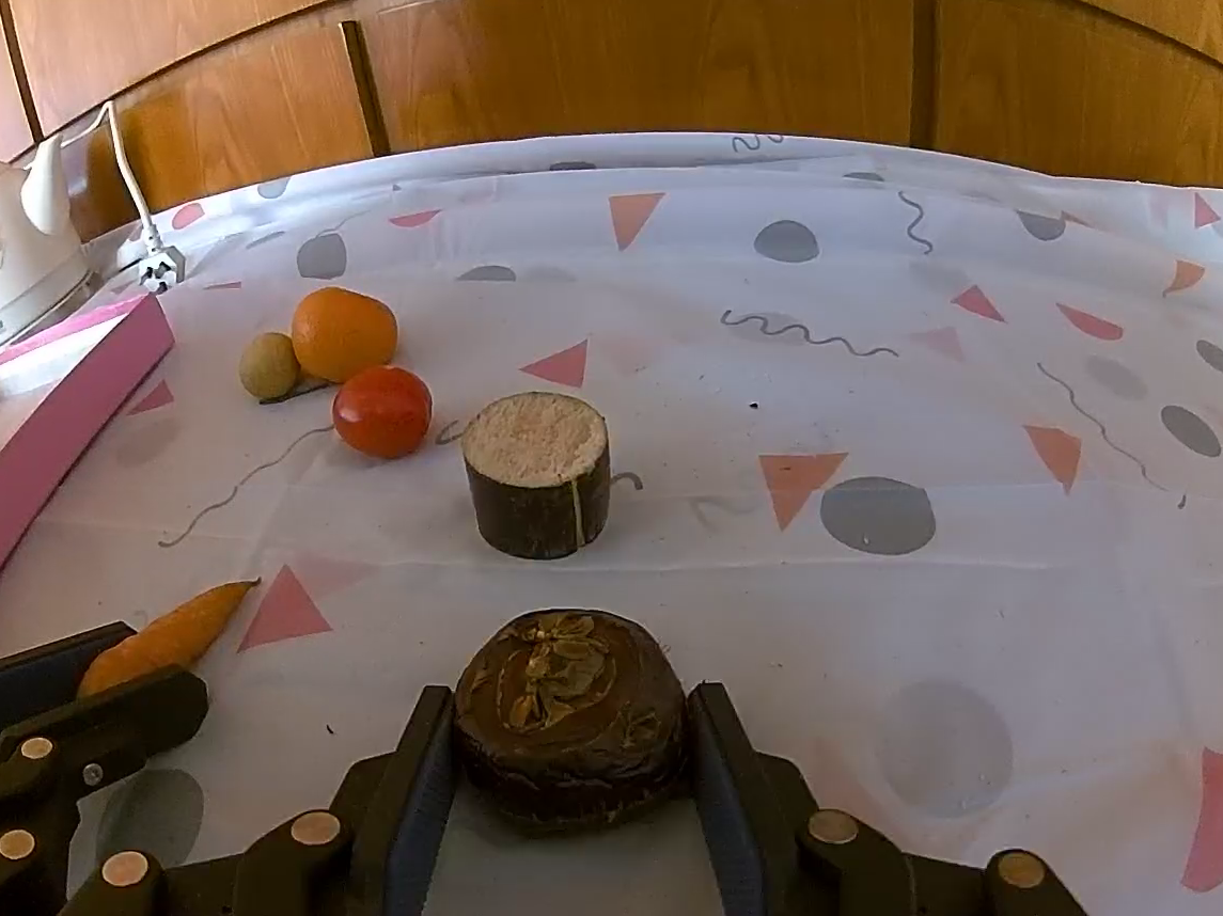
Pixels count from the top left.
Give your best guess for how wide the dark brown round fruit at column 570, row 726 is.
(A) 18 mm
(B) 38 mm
(B)
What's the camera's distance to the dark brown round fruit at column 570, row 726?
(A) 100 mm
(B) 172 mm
(A)
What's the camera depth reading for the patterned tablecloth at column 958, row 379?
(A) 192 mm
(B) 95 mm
(A)
